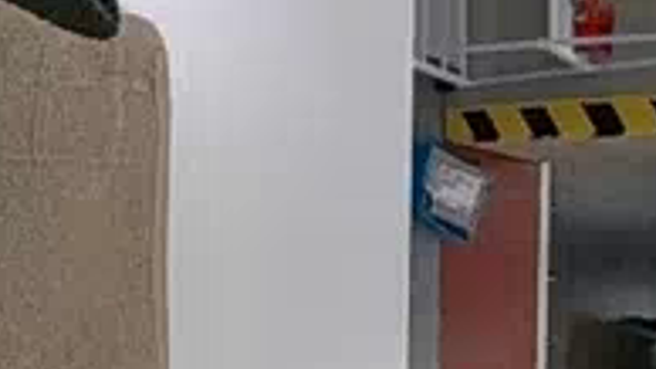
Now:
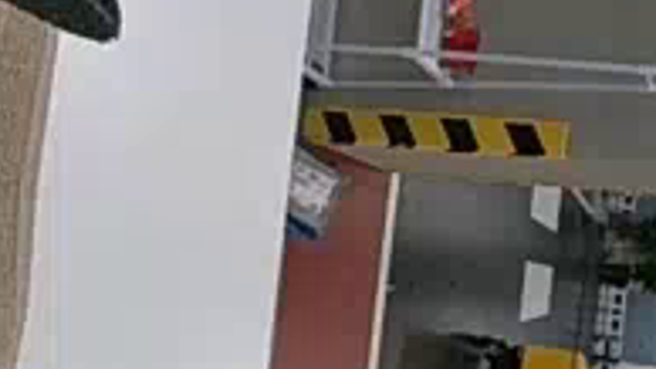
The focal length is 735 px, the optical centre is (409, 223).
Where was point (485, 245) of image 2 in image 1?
[649, 225]
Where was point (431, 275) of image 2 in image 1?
[592, 262]
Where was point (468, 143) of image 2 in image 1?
[614, 126]
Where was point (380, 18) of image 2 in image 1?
[509, 13]
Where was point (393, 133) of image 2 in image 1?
[536, 125]
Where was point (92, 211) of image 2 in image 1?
[219, 273]
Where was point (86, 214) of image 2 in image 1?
[213, 277]
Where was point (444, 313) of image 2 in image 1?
[611, 298]
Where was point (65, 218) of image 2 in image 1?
[195, 283]
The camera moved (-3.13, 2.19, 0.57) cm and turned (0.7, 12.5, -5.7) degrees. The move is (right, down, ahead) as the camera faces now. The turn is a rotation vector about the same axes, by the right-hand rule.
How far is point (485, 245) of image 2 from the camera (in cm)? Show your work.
Match in image 1: (649, 225)
Lens distortion: small
Corrected for the turn = (649, 225) rotated by (-0.7, -12.5, 5.7) degrees = (479, 249)
Disparity in x = 479 - 485 = -6 px, too small to triangulate
Depth: about 500.5 cm
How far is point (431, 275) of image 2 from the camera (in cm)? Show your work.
Match in image 1: (592, 262)
Lens distortion: small
Corrected for the turn = (592, 262) rotated by (-0.7, -12.5, 5.7) degrees = (423, 279)
Disparity in x = 423 - 431 = -8 px, too small to triangulate
Depth: about 383.7 cm
